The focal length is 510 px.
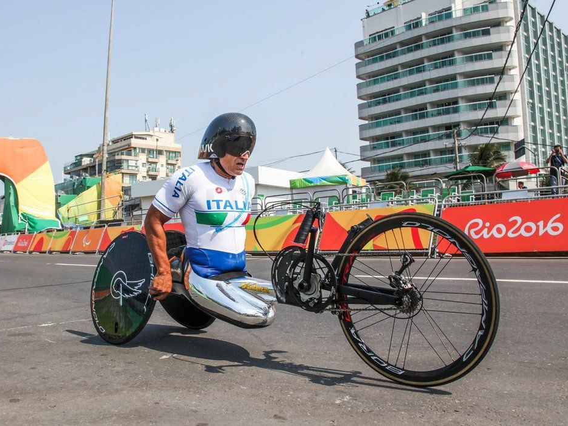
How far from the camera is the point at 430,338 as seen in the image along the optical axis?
3.94m

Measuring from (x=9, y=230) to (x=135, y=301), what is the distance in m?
29.1

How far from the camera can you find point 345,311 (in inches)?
124

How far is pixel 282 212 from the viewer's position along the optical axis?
2021 cm

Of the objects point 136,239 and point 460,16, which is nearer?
point 136,239

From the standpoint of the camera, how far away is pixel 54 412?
2.66 meters

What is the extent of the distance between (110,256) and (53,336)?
1.02 meters

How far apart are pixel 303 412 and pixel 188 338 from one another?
2.02m

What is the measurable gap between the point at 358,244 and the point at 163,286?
143cm

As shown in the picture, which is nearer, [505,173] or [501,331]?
[501,331]

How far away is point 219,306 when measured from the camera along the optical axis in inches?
137

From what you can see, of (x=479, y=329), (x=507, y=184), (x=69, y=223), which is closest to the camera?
(x=479, y=329)

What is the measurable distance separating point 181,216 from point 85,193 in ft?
112

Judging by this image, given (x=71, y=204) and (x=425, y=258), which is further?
(x=71, y=204)

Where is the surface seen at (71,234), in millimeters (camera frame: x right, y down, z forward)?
(-9638, 970, 23002)

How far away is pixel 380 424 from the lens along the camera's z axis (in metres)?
2.40

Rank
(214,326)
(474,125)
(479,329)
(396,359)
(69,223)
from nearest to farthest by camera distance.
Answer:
(479,329) < (396,359) < (214,326) < (69,223) < (474,125)

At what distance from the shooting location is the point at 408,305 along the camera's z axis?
2.99 metres

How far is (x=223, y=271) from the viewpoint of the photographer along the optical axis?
3.63 meters

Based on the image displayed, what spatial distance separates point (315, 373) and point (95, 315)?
6.92 ft

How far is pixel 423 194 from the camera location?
18.5 metres

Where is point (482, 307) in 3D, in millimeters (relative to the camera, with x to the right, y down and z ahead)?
(1046, 497, 2705)

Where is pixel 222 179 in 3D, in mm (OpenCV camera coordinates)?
(-446, -244, 3711)
